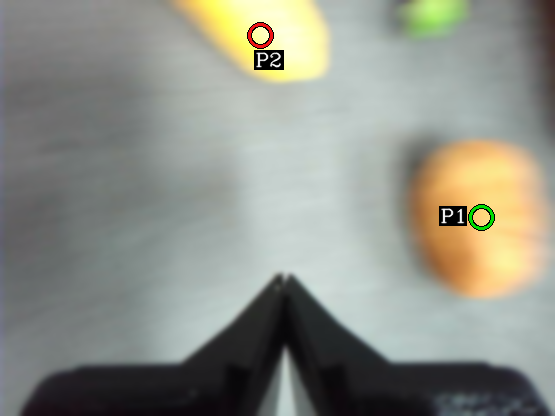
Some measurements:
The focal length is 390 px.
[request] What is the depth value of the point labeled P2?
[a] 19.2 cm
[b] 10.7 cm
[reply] a
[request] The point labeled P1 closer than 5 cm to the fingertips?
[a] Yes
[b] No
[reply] b
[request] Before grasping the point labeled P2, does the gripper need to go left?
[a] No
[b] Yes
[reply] b
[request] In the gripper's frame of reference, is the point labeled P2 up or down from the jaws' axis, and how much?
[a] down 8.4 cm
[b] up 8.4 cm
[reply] b
